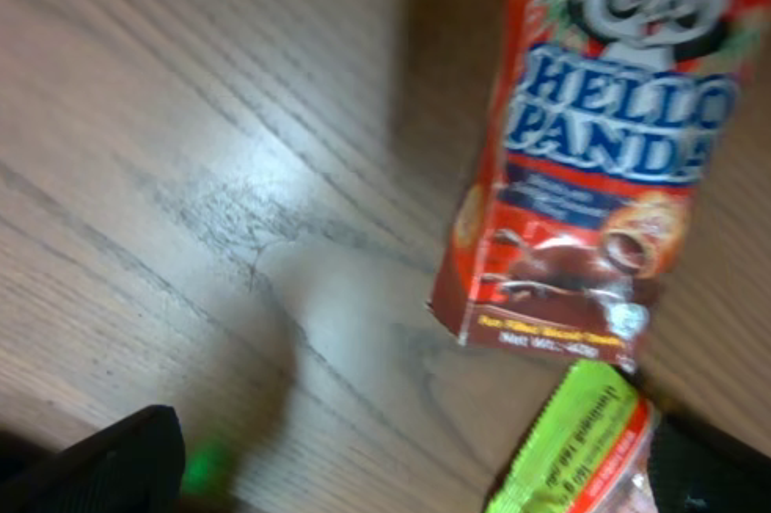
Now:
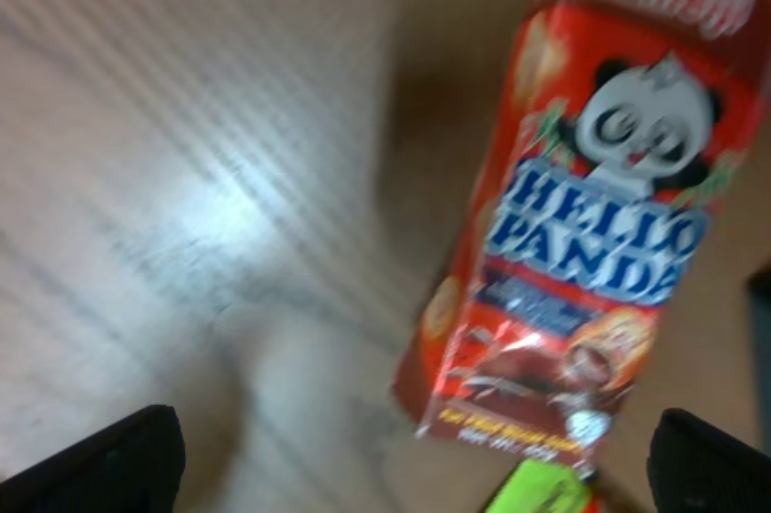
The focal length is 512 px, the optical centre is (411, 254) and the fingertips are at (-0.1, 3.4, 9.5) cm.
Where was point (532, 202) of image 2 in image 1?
[549, 92]
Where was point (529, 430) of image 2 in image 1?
[569, 329]
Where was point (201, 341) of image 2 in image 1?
[246, 281]
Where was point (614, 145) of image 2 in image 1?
[627, 16]
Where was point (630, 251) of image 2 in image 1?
[655, 130]
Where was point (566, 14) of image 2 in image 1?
out of view
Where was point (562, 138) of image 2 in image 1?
[573, 20]
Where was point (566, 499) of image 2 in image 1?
[615, 403]
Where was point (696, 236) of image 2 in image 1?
[726, 107]
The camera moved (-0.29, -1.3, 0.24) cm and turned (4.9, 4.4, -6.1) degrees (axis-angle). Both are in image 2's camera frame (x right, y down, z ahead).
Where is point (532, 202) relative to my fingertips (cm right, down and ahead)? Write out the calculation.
Same point in image 1: (549, 92)
Lens distortion: small
With the camera's turn undone = (549, 92) rotated by (-4.9, -4.4, 6.1) degrees = (519, 154)
Parallax in y = 154 - 202 = -48 px
Pixels from centre = 154 - 254 = -100 px
Depth = (focal length * move down - pixels from centre * move ahead) / parallax = (512 * (-1.3) - (-100) * 0.24) / (-48) = (-665.6 - (-24)) / (-48) = -641.6 / (-48) = 13.4 cm
Right of the camera = (x - centre x) * depth / focal length = (532 - 411) * 13.4 / 512 = 3.2 cm
Down from the camera = (y - centre y) * depth / focal length = (202 - 254) * 13.4 / 512 = -1.4 cm
Offset = (right, down, depth) - fingertips = (3.2, -1.4, 13.4) - (-0.1, 3.4, 9.5) = (3.3, -4.8, 3.9) cm
Between the fingers? no
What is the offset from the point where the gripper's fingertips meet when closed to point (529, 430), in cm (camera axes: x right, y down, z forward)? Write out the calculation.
Same point in image 1: (569, 329)
Lens distortion: small
With the camera's turn undone = (569, 329) rotated by (-4.9, -4.4, 6.1) degrees = (518, 387)
Parallax in y = 387 - 430 = -43 px
Pixels from centre = 387 - 254 = 133 px
Depth = (focal length * move down - pixels from centre * move ahead) / parallax = (512 * (-1.3) - 133 * 0.24) / (-43) = (-665.6 - 31.92) / (-43) = -697.52 / (-43) = 16.2 cm
Right of the camera = (x - centre x) * depth / focal length = (529 - 411) * 16.2 / 512 = 3.7 cm
Down from the camera = (y - centre y) * depth / focal length = (430 - 254) * 16.2 / 512 = 5.6 cm
Offset = (right, down, depth) - fingertips = (3.7, 5.6, 16.2) - (-0.1, 3.4, 9.5) = (3.8, 2.2, 6.7) cm
Between the fingers? no
